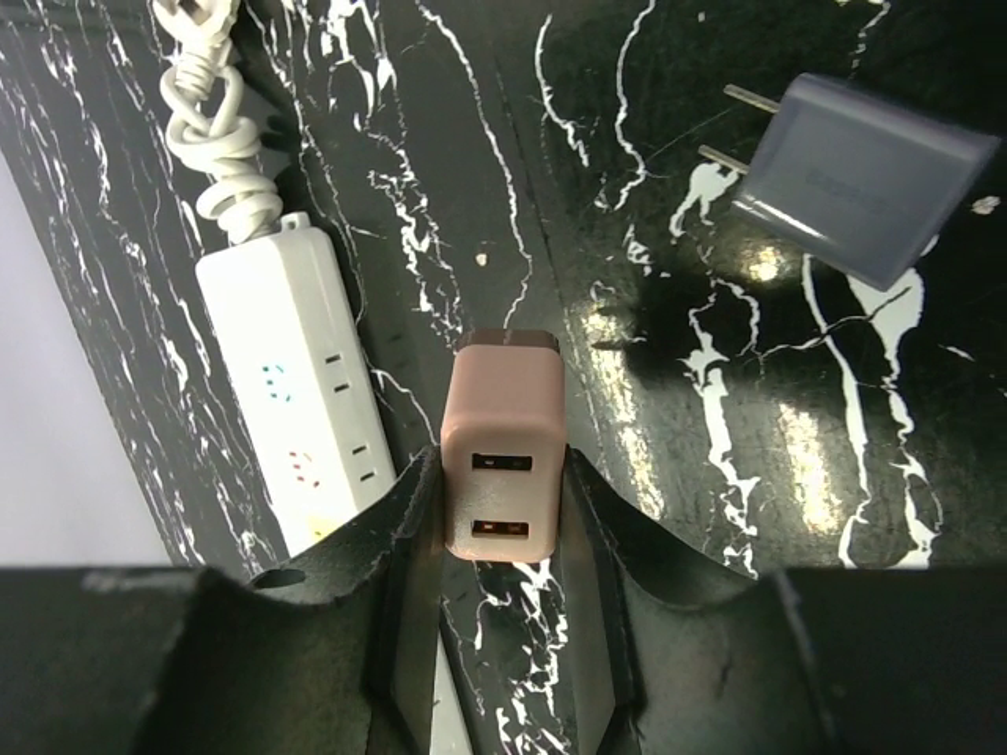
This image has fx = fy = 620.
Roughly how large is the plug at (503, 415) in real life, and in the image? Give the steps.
Real size ~ 5.2 cm
Edge pixels: (503, 331), (503, 560)
Size in the image = 560 - 331 = 229 px
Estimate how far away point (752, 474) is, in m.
0.169
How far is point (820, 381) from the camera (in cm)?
14.9
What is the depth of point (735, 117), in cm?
14.2
